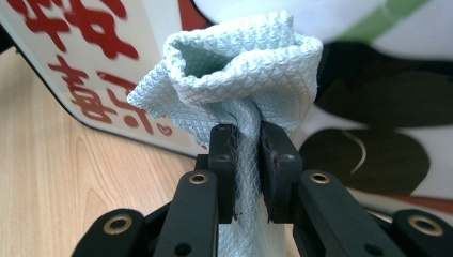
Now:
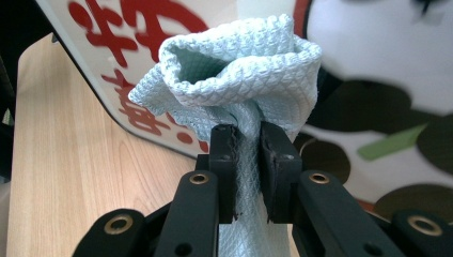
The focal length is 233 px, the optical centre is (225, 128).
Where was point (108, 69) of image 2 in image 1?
[51, 56]
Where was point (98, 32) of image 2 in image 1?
[34, 17]
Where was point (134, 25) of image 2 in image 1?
[60, 4]
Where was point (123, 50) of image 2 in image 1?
[59, 33]
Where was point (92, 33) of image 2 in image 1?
[29, 19]
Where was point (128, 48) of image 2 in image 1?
[62, 30]
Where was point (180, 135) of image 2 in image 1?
[126, 119]
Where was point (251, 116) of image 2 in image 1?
moved
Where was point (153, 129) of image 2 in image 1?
[103, 116]
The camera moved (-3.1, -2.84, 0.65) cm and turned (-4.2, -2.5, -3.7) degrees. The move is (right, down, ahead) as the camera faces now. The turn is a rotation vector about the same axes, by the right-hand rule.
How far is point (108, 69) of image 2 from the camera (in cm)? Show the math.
Same point in image 1: (51, 56)
Lens distortion: small
With the camera's turn undone = (51, 56) rotated by (4.2, 2.5, 3.7) degrees = (67, 29)
Shift in x = 67 - 108 = -41 px
Pixels from centre = 67 - 225 = -158 px
Depth = (focal length × move right - pixels from centre × move ahead) / shift = (233 × (-3.1) - (-158) × 0.65) / (-41) = (-722.3 - (-102.7)) / (-41) = -619.6 / (-41) = 15.1 cm
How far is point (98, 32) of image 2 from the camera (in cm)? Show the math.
Same point in image 1: (34, 17)
Lens distortion: small
With the camera's turn undone = (34, 17) rotated by (4.2, 2.5, 3.7) degrees = (51, -13)
Shift in x = 51 - 98 = -47 px
Pixels from centre = 51 - 225 = -174 px
Depth = (focal length × move right - pixels from centre × move ahead) / shift = (233 × (-3.1) - (-174) × 0.65) / (-47) = (-722.3 - (-113.1)) / (-47) = -609.2 / (-47) = 13.0 cm
